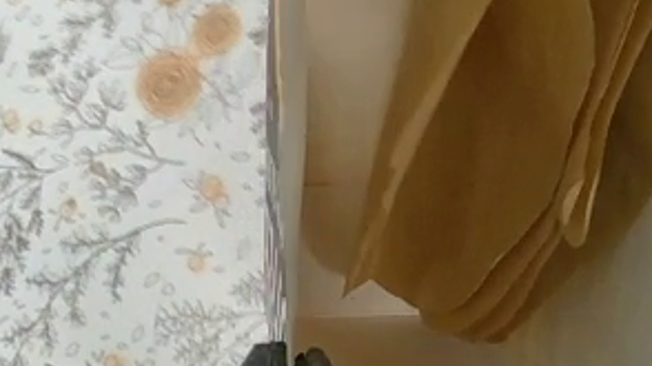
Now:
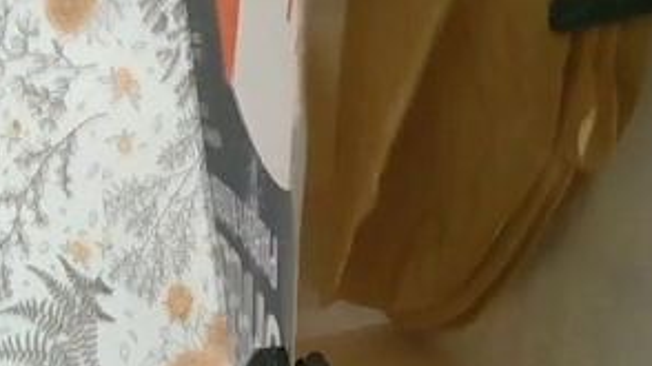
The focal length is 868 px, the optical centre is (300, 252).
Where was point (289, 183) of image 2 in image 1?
moved
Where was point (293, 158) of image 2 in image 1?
moved
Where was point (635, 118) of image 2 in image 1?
moved
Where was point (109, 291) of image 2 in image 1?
out of view
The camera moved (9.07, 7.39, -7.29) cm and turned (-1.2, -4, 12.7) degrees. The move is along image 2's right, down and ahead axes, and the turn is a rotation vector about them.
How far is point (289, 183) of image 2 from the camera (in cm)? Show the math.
Match in image 1: it moved, so can't triangulate
Depth by eye ~ 11.7 cm
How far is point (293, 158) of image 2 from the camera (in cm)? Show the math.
Match in image 1: it moved, so can't triangulate
Depth by eye ~ 11.7 cm
